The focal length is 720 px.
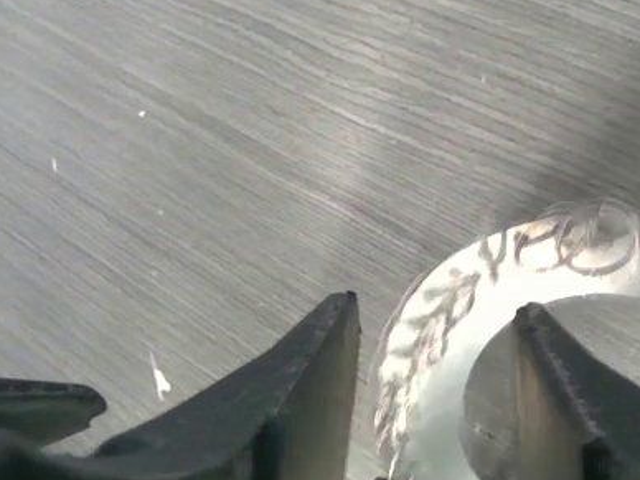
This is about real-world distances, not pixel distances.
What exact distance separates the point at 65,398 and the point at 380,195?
12.7cm

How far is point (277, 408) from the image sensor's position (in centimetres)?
9.1

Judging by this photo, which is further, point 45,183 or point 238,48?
point 45,183

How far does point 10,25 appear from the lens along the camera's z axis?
38.9cm

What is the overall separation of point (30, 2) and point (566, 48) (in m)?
0.274

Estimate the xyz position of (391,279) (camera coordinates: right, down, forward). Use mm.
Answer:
(29, 15, 275)

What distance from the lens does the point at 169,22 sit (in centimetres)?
32.4

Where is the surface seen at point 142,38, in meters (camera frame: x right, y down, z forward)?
(-0.077, -0.090, 0.335)

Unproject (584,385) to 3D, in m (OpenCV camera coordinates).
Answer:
(0.036, 0.020, 0.092)

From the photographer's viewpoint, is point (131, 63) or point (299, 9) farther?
point (131, 63)

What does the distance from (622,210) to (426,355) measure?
0.084 meters

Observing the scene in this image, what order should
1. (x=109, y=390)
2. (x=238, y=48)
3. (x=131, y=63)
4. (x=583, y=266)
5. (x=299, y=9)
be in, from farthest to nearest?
(x=109, y=390) → (x=131, y=63) → (x=238, y=48) → (x=299, y=9) → (x=583, y=266)

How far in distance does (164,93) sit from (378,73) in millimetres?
112

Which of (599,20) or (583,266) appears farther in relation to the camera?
(599,20)

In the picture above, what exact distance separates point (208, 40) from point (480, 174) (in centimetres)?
13.6

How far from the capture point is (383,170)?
270mm

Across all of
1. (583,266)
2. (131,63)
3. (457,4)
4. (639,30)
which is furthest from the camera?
(131,63)

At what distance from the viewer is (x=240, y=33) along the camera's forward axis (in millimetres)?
301

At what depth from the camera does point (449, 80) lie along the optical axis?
0.247 meters

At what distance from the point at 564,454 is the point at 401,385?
0.392ft

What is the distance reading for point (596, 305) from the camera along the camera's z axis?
0.748ft

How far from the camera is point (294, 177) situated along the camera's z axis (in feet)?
0.970

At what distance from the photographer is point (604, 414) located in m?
0.081
